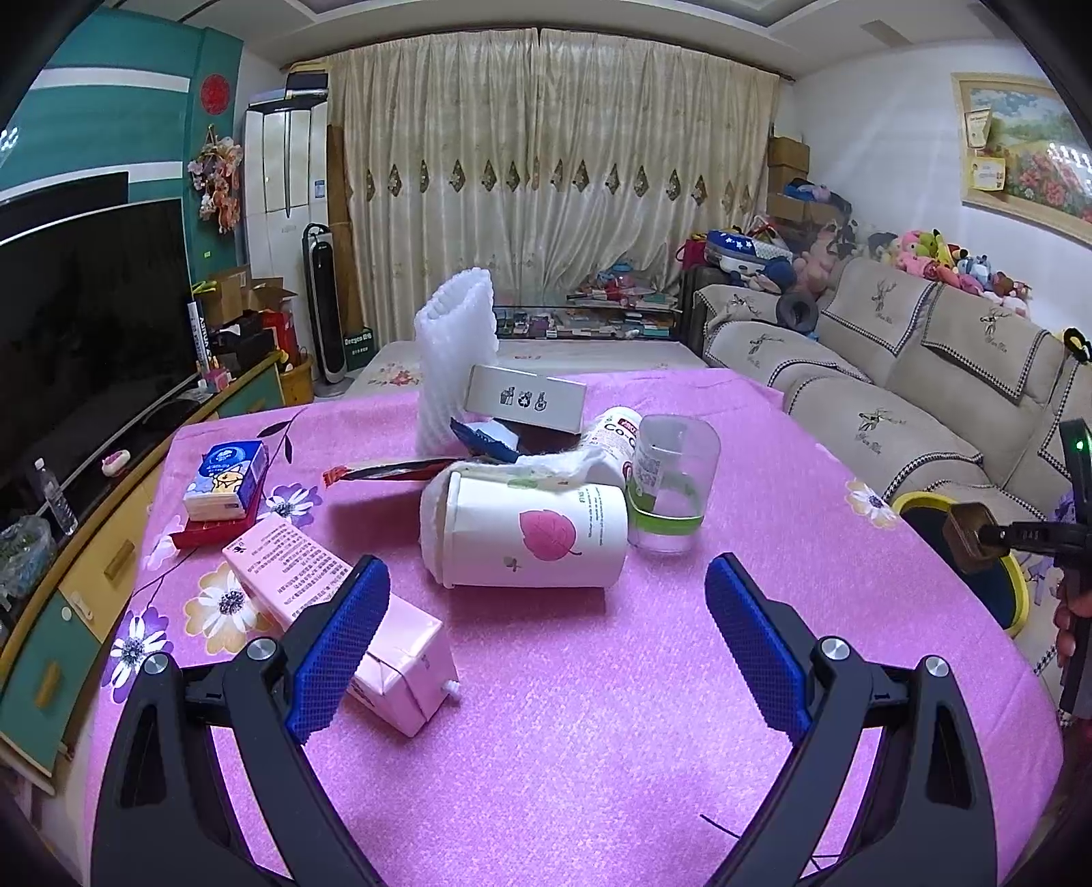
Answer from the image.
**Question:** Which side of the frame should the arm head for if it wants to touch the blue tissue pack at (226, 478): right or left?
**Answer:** Left.

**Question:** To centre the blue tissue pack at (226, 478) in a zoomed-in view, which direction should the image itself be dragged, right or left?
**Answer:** Right.

